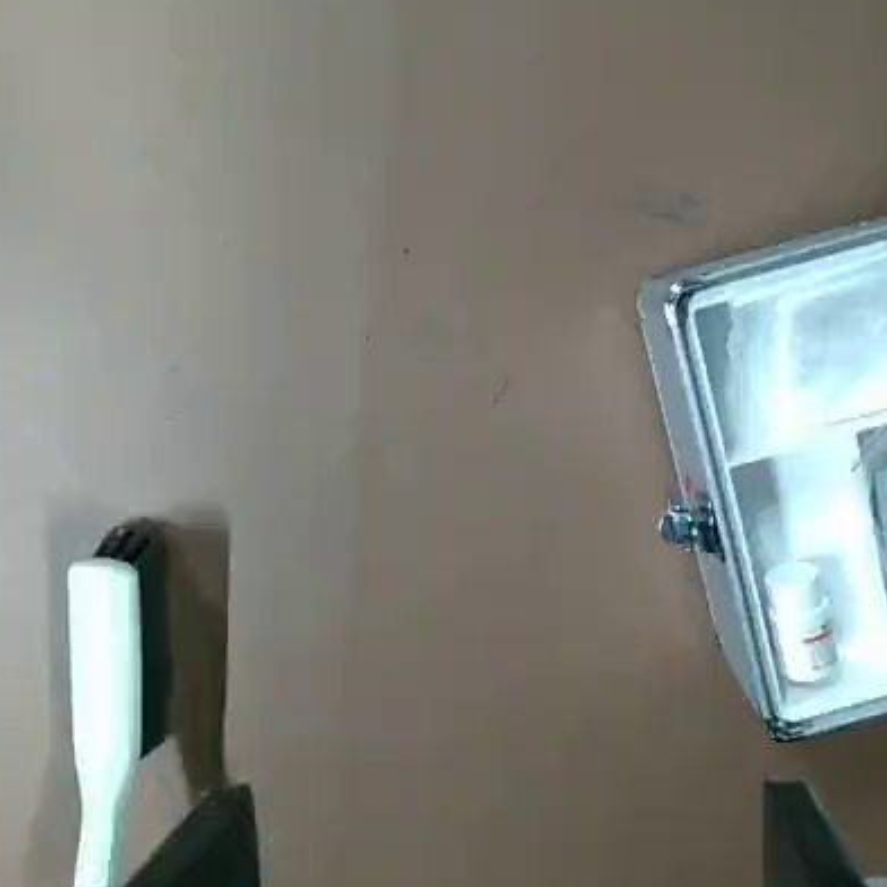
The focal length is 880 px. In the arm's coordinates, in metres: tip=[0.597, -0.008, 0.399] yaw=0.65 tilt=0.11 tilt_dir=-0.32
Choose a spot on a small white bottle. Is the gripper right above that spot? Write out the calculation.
Small white bottle: at (800, 606)
Going straight down, the gripper lands at: (513, 443)
Gap right in the image ≈ 0.149 m
Gap up in the image ≈ -0.073 m
Image right, in the arm's axes = (cos(yaw), sin(yaw)) = (cos(0.65), sin(0.65)) = (0.796, 0.605)
Image up, in the arm's axes = (-sin(yaw), cos(yaw)) = (-0.605, 0.796)
Move = gap right * image right + gap up * image up = 0.149 * (0.796, 0.605) + (-0.073) * (-0.605, 0.796) = (0.163, 0.032) m
New position = tip + move = (0.597, -0.008) + (0.163, 0.032) = (0.760, 0.024) m
Length of the move = sqrt(0.163^2 + 0.032^2) = 0.166 m
Lined up (within 0.02 m)? 0.166 >= 0.02, so no
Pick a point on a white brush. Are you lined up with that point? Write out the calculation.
White brush: at (102, 587)
Going straight down, the gripper lands at: (513, 443)
Gap right in the image ≈ -0.234 m
Gap up in the image ≈ -0.070 m
Image right, in the arm's axes = (cos(yaw), sin(yaw)) = (cos(0.65), sin(0.65)) = (0.796, 0.605)
Image up, in the arm's axes = (-sin(yaw), cos(yaw)) = (-0.605, 0.796)
Move = gap right * image right + gap up * image up = -0.234 * (0.796, 0.605) + (-0.070) * (-0.605, 0.796) = (-0.144, -0.197) m
New position = tip + move = (0.597, -0.008) + (-0.144, -0.197) = (0.453, -0.205) m
Length of the move = sqrt((-0.144)^2 + (-0.197)^2) = 0.244 m
Lined up (within 0.02 m)? 0.244 >= 0.02, so no
